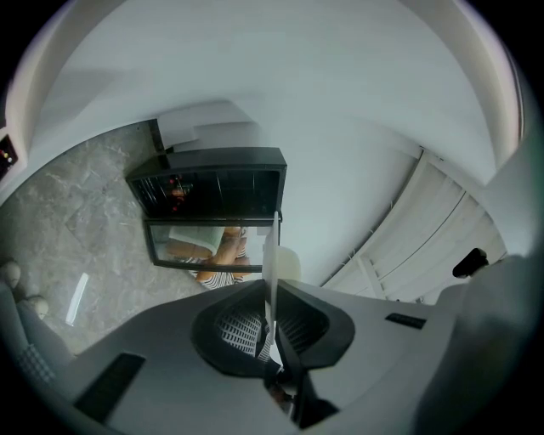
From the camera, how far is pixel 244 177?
35.83 inches

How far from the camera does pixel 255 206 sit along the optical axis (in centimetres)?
84.9

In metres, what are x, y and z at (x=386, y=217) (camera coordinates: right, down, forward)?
(1.641, 0.005, 1.496)

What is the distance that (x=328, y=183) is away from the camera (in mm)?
1164

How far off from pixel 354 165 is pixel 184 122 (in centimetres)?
145.3

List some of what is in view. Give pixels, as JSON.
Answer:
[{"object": "plate", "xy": [270, 263]}]

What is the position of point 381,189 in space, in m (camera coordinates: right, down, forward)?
(1.306, -0.333, 1.255)

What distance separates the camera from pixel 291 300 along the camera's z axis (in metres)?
0.080

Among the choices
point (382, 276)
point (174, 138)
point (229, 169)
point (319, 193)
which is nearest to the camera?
point (229, 169)

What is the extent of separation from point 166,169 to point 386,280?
2964 millimetres

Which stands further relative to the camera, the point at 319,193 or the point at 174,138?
the point at 319,193

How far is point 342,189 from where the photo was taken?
1.227 m

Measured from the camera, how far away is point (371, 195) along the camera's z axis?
4.290ft

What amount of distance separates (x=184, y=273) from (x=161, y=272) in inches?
13.19

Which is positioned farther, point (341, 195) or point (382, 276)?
point (382, 276)

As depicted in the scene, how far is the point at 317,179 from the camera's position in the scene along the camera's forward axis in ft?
3.712

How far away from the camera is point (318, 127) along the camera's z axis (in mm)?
817

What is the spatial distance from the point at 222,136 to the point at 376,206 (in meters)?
1.919
